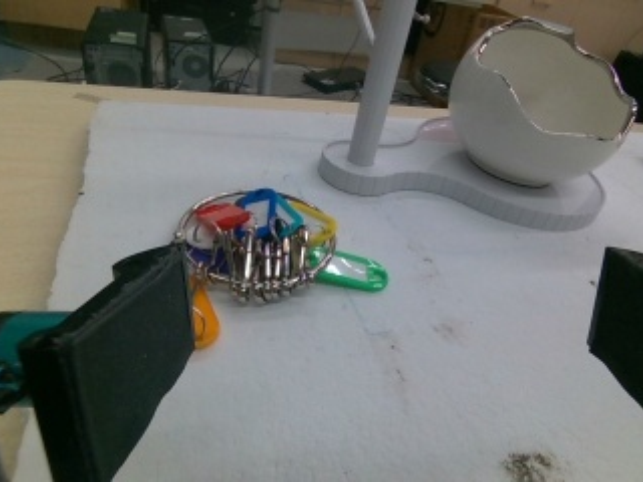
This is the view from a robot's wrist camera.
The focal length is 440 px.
Where in the image can you see a white egg-shaped bowl? -> (541,99)
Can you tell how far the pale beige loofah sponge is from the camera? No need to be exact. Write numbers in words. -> not in this picture
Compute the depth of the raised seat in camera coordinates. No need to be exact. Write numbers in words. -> raised seat not found
